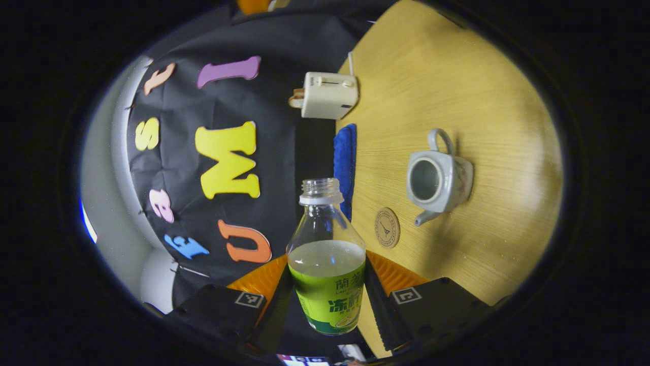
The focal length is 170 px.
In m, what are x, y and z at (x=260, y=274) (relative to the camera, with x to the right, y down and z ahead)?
(-0.045, 0.068, 0.090)

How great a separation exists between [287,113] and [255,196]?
396 mm

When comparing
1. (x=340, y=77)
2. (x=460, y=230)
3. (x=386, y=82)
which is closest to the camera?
(x=460, y=230)

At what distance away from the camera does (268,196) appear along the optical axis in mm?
630

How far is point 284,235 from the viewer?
0.70 metres

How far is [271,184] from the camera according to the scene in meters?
0.61

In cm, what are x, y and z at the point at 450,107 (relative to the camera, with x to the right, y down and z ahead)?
(15.3, -11.1, 13.1)

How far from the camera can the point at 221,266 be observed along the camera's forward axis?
726 mm

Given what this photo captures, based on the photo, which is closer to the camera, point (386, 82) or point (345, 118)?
point (386, 82)

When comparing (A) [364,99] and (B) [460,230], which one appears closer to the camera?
(B) [460,230]

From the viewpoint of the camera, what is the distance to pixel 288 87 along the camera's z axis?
487 millimetres

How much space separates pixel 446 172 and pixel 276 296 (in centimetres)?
15.7

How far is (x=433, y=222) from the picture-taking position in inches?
7.15

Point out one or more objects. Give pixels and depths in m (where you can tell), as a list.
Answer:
- green-labelled clear plastic water bottle (326,264)
- round wooden coaster (387,227): 0.293 m

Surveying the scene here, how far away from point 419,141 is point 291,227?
63.7 centimetres

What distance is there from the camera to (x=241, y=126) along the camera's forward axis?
523mm

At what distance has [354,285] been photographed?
9.5 cm

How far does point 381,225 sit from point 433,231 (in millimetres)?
142
